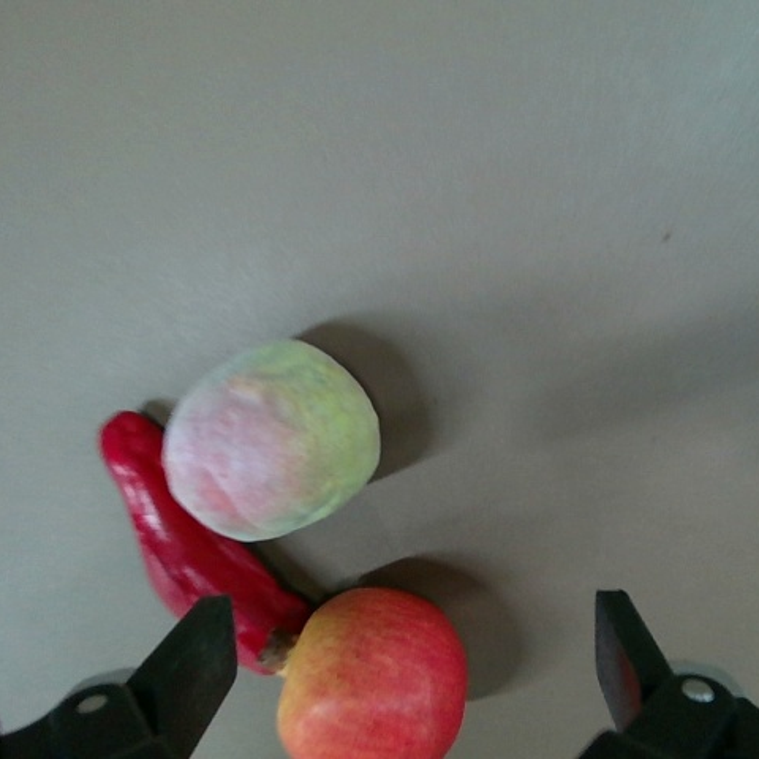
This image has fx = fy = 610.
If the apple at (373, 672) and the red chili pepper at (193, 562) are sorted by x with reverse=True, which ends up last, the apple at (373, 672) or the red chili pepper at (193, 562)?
the red chili pepper

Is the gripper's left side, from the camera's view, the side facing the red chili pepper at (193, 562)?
yes

